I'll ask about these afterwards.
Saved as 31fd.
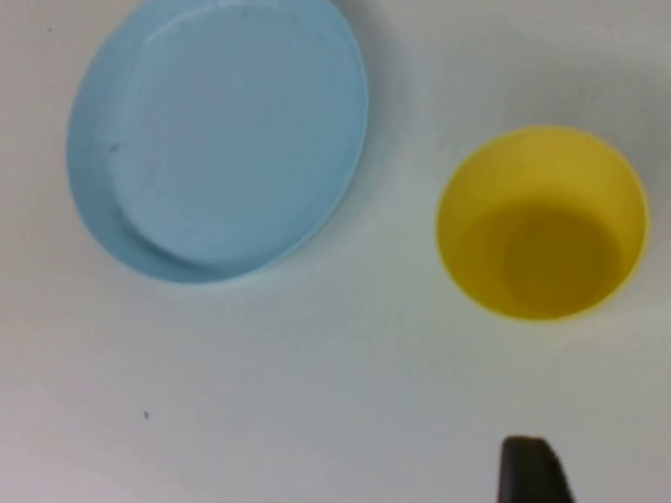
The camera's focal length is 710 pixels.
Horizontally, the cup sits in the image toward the right.
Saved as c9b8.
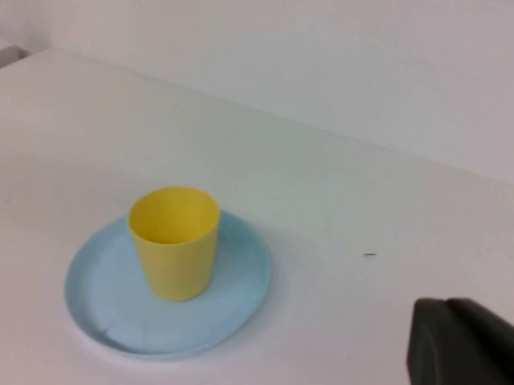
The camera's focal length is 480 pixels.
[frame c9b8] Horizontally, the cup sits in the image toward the left.
